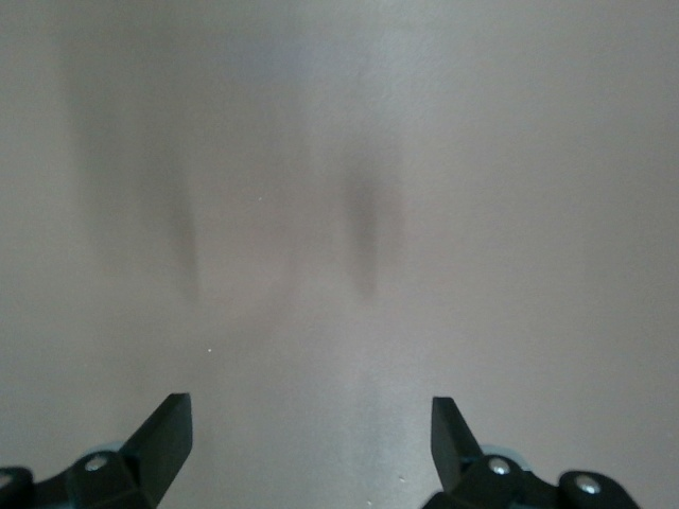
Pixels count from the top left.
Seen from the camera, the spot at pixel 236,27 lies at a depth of 197 millimetres.
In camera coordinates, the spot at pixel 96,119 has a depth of 199 millimetres.
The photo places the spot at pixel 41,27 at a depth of 193 millimetres.
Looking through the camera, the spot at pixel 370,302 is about 218 millimetres away.
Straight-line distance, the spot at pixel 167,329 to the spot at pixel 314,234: 91 millimetres.
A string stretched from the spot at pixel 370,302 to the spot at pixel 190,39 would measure 158 millimetres.
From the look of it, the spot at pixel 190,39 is 197 millimetres from the camera.
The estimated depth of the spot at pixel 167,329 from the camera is 213 millimetres.
